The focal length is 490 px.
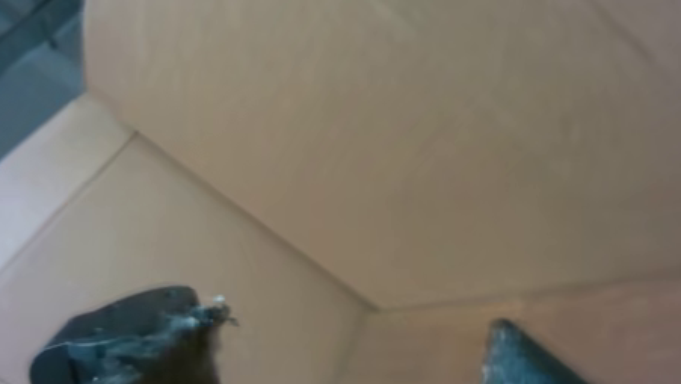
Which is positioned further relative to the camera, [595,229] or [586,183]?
[595,229]

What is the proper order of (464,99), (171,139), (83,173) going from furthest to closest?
1. (83,173)
2. (171,139)
3. (464,99)

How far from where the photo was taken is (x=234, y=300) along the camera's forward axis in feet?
3.622

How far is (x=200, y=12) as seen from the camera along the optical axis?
585 mm

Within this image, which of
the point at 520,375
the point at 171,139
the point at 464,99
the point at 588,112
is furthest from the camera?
the point at 171,139

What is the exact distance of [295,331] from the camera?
112.7 cm

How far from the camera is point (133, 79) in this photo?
0.838 metres

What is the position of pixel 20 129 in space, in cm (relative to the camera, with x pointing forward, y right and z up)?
(386.7, -251.3, 49.6)

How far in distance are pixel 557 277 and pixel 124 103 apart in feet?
2.673

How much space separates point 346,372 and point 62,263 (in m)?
0.629

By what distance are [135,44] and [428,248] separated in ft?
1.795

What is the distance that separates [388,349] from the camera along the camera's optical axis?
38.89 inches

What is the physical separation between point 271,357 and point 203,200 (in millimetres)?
383

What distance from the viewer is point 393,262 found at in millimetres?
889

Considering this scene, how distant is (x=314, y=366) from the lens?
3.656 feet

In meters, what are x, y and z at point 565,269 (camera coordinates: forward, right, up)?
(0.632, 0.292, -0.100)

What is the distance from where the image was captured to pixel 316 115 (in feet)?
2.097

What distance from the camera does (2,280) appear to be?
3.136 ft

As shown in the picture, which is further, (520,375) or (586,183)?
(586,183)

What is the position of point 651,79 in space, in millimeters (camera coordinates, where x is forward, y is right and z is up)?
(368, 243, 88)

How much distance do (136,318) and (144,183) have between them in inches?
37.24

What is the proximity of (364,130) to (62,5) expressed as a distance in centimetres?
449.6

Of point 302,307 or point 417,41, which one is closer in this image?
point 417,41
